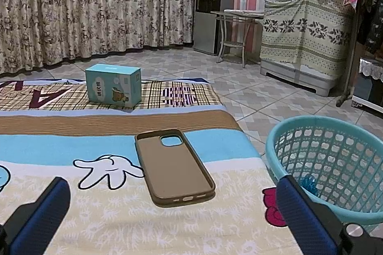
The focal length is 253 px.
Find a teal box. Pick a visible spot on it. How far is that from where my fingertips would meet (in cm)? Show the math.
Where the fingertips would meet: pixel (173, 173), depth ≈ 12.9 cm
Teal box: pixel (114, 85), depth ≈ 47.9 cm
Ahead = object depth - fingertip depth = 47.9 - 12.9 = 35.0 cm
Right of the fingertips ≈ -11.2 cm
Down from the fingertips ≈ -7.2 cm
Distance = sqrt(ahead^2 + right^2 + down^2) = sqrt(35.0^2 + (-11.2)^2 + (-7.2)^2) = 37.4 cm
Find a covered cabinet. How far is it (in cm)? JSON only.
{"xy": [306, 36], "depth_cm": 184.2}
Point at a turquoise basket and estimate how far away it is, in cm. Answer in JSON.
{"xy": [339, 166], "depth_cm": 40.3}
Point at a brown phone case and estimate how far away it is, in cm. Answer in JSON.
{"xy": [174, 168], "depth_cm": 31.7}
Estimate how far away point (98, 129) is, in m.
0.408
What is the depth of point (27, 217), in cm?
7.1
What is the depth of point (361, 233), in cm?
5.6
